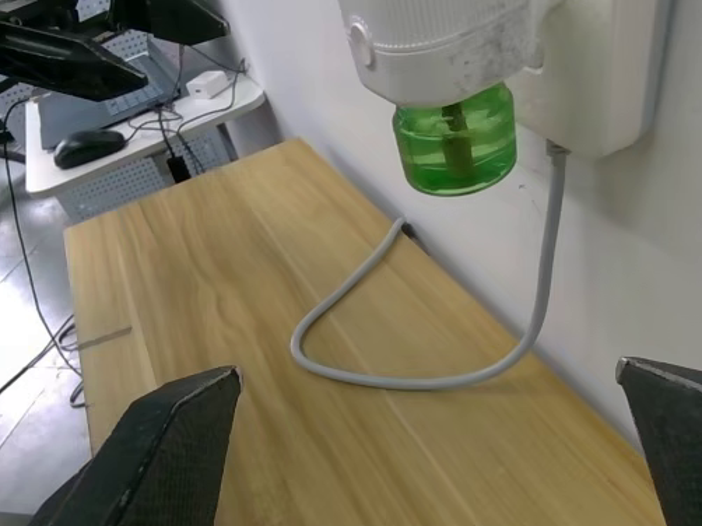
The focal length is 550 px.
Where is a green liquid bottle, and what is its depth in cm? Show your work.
Location: (459, 147)
Endpoints: (402, 158), (513, 131)
Size in pixels = √((513 - 402)² + (158 - 131)²) = 114 px
Actual size ≈ 4.2 cm
Depth = focal length · actual size / size in pixels = 550 · 4.2 / 114 = 20.3 cm
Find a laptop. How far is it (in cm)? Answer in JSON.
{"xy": [108, 114], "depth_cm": 91.5}
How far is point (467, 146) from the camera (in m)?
0.19
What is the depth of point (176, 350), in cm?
43.6
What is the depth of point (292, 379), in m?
0.39
